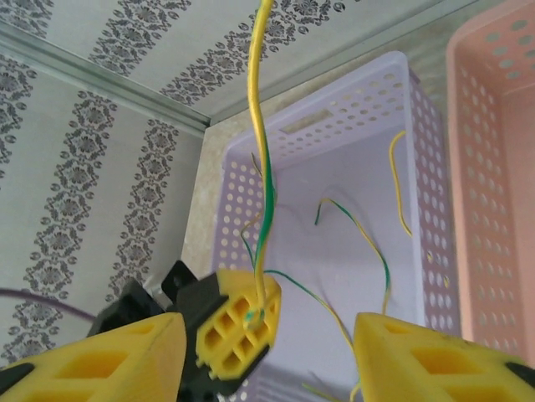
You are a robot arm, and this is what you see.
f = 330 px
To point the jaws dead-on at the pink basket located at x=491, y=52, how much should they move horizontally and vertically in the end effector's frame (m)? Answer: 0.156 m right and 0.069 m up to line up with the pink basket located at x=491, y=52.
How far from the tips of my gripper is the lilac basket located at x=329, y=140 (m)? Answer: Around 0.319 m, I'd say.
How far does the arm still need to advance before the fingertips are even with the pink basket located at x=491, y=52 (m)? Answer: 0.180 m more.
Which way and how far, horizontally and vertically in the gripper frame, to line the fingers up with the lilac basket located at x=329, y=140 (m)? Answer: Aligning the claw with the lilac basket located at x=329, y=140 in the end effector's frame takes 0.073 m right and 0.027 m down.
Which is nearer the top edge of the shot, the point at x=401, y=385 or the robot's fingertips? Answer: The robot's fingertips are closer to the top edge than the point at x=401, y=385.
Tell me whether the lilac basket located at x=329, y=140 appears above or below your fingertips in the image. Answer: In the image, the lilac basket located at x=329, y=140 is above the fingertips.
